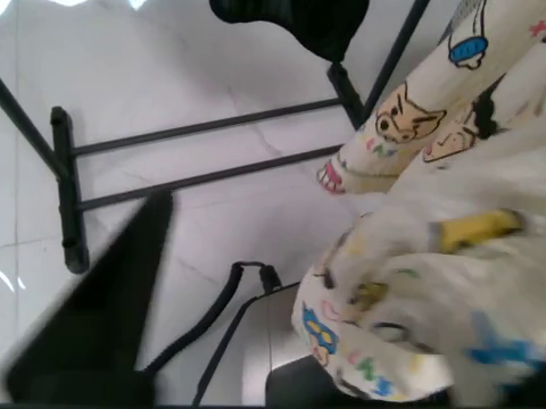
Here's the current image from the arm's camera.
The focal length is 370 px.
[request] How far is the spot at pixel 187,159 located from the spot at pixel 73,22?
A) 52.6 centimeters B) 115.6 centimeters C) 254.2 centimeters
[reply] A
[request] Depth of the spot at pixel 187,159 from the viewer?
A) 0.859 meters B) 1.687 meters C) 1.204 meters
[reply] A
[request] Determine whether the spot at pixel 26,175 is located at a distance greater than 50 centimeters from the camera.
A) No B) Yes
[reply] B
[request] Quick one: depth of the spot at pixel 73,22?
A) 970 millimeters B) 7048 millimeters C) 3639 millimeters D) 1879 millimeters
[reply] A
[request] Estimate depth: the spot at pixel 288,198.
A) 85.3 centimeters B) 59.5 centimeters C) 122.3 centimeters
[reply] A
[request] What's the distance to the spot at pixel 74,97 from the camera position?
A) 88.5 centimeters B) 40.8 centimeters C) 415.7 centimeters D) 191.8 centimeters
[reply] A
